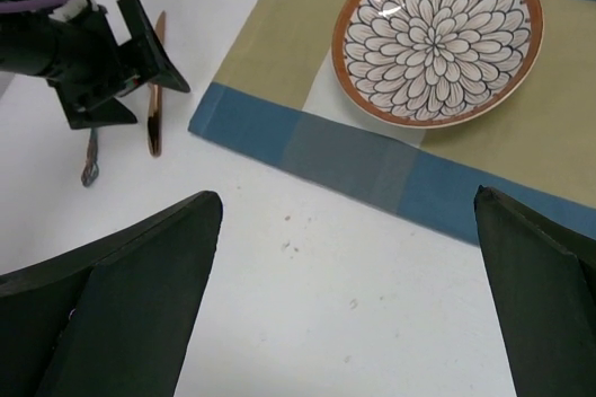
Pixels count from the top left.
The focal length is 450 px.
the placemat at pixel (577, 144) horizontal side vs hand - right
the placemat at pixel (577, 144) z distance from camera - 39 cm
